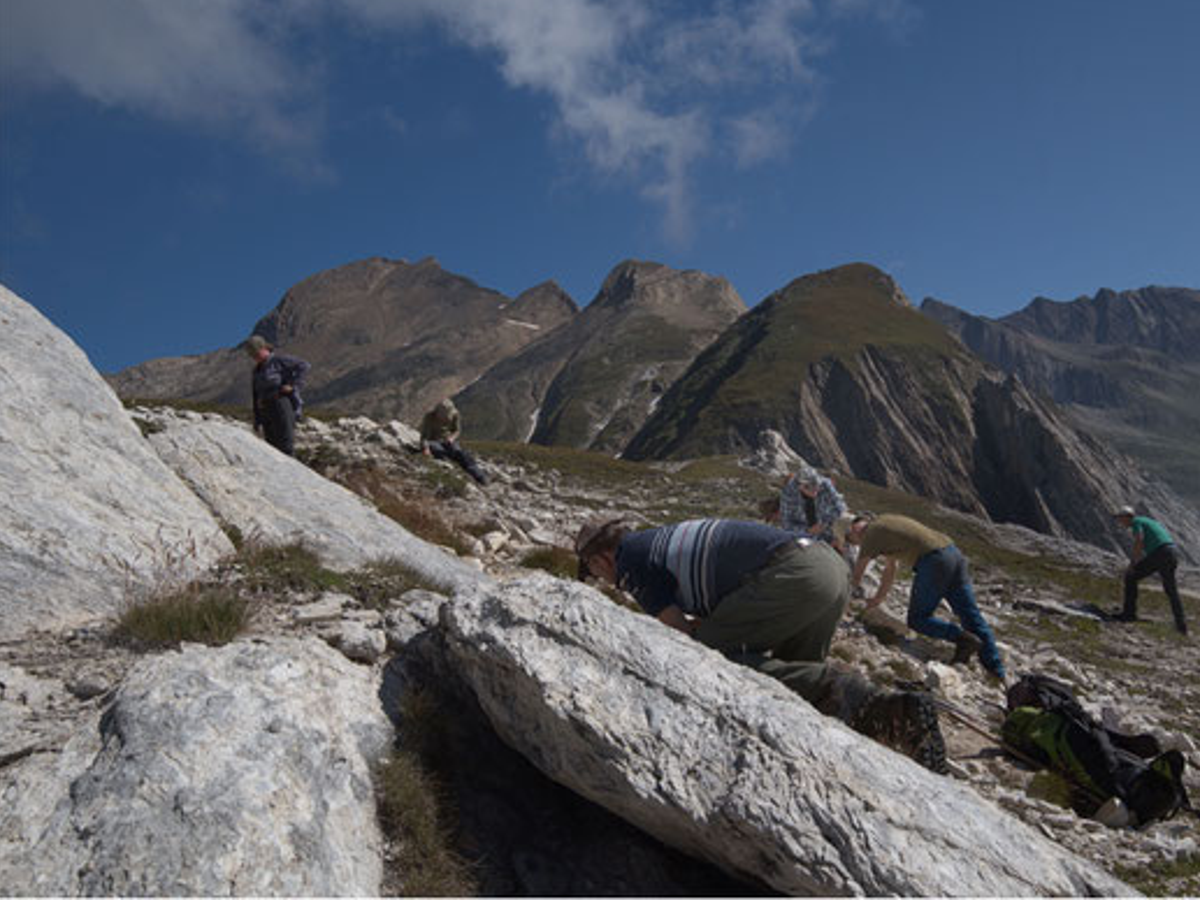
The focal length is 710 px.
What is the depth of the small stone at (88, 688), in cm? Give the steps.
Edge pixels: (66, 690), (110, 682)
Actual span ≈ 26.2 cm
Apparent span = √((110 - 66)² + (690 - 682)²) = 45 px
Depth = focal length · actual span / apparent span = 710 · 26.2 / 45 = 413.4 cm
